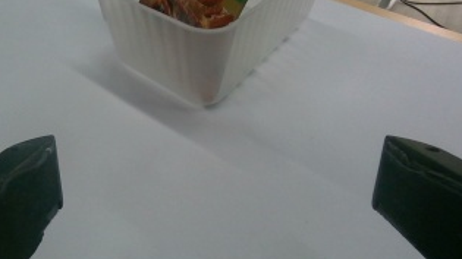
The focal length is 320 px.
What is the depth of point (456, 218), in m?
0.06
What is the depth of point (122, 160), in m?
0.27
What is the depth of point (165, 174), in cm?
25.7
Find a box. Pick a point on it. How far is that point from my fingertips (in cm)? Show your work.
Where the fingertips would meet: at (213, 145), depth ~ 11.2 cm
Box: at (197, 60), depth ~ 24.6 cm
Forward = object depth - fingertip depth = 24.6 - 11.2 = 13.4 cm
Right of the fingertips ~ -0.2 cm
Down from the fingertips ~ -5.8 cm
Total distance = sqrt(forward**2 + right**2 + down**2) = sqrt(13.4**2 + (-0.2)**2 + (-5.8)**2) = 14.6 cm
